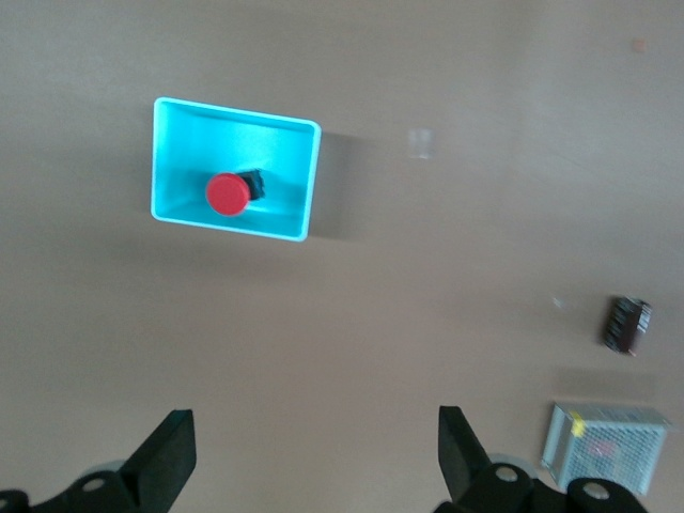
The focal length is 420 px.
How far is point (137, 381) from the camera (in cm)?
51.9
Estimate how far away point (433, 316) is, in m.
0.493
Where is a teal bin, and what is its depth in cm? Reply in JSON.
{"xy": [203, 141], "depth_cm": 43.8}
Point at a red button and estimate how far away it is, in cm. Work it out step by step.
Location: (227, 189)
Endpoints: (206, 194), (249, 194)
Span in the image = 249 - 206 = 43 px
Real span ≈ 3.9 cm
Distance = focal length * real span / span in the image = 420 * 3.9 / 43 = 38.1 cm
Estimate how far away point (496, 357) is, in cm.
50.9
